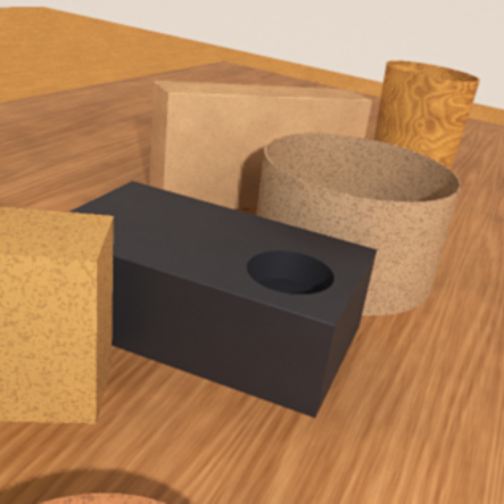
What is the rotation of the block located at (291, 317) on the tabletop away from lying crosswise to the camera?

approximately 23 deg

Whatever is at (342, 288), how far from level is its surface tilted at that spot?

approximately 0 deg

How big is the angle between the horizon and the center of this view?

approximately 27 deg

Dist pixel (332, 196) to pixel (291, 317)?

approximately 10.3 cm

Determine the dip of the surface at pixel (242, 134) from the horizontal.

approximately 90 deg

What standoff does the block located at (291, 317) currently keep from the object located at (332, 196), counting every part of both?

approximately 0.7 cm

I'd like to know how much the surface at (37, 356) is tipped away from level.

approximately 90 deg

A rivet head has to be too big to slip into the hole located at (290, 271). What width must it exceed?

approximately 4.6 cm

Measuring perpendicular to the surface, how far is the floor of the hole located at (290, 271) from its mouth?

approximately 1.8 cm

